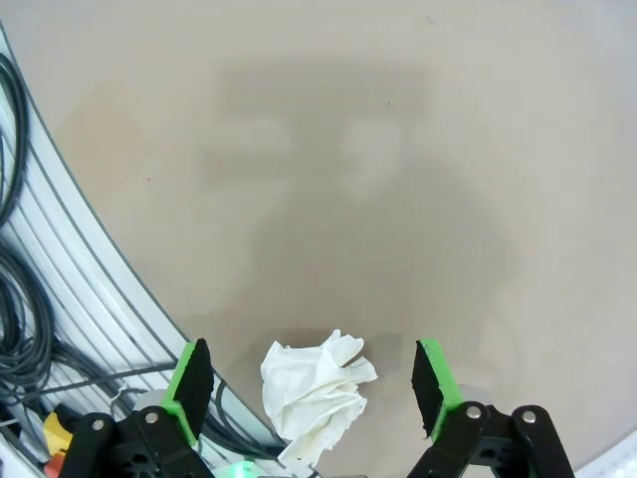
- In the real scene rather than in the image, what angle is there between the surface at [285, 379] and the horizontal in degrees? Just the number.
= 71
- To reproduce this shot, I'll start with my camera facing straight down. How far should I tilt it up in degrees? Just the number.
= 18
